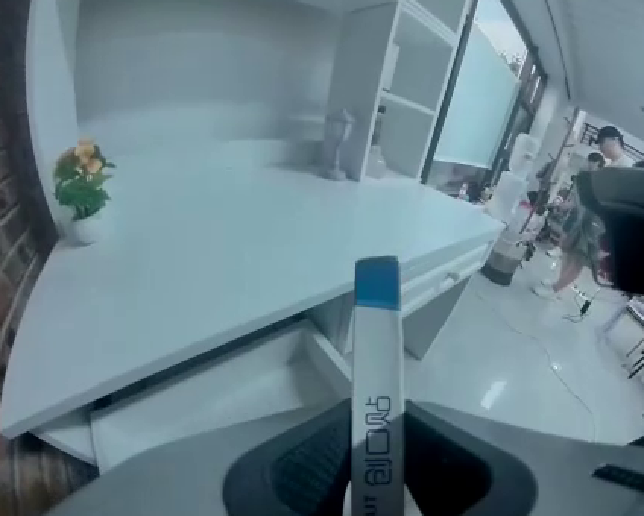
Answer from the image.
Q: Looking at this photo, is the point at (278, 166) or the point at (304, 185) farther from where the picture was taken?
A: The point at (278, 166) is deeper.
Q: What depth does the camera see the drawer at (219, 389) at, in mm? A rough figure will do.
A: Around 300 mm.
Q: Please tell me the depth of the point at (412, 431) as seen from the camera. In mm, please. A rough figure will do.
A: It's 59 mm away.
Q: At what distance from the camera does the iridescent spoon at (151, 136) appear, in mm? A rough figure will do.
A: I can't answer that: there isn't an iridescent spoon in the photo.
